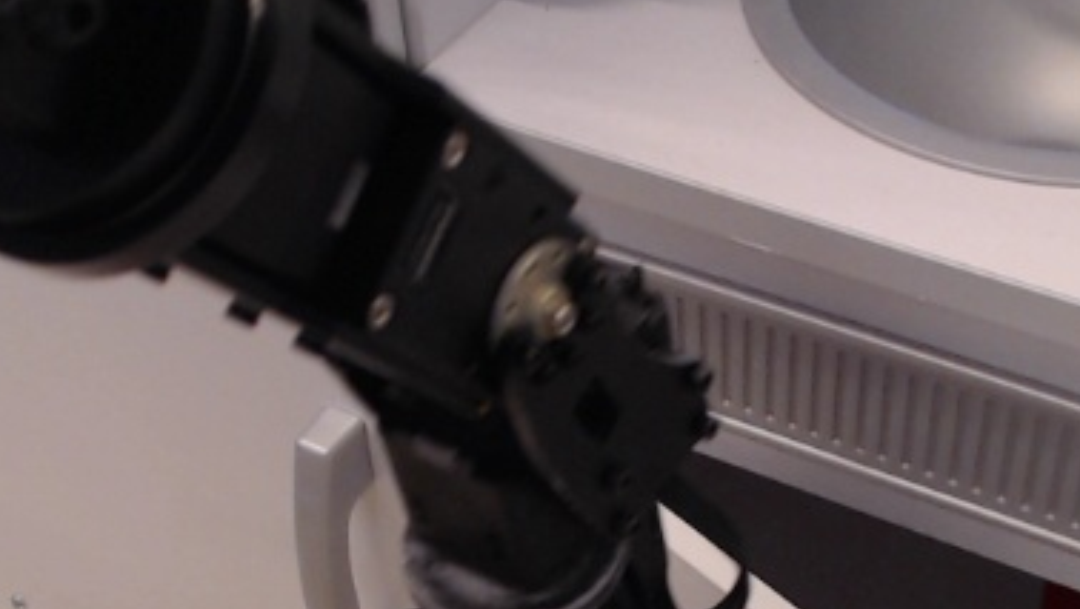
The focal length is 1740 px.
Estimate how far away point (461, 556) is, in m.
0.294
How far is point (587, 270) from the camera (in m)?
0.246
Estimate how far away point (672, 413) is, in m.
0.286
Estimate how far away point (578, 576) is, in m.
0.295
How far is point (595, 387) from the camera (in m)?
0.266
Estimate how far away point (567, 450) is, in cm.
26.2
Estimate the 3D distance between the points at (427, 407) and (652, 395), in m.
0.036
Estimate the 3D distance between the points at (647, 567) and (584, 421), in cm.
6.7
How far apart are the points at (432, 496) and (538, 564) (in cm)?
2.1
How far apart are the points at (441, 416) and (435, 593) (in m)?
0.036
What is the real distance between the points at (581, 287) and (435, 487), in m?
0.051
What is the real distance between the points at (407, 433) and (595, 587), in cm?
4.3
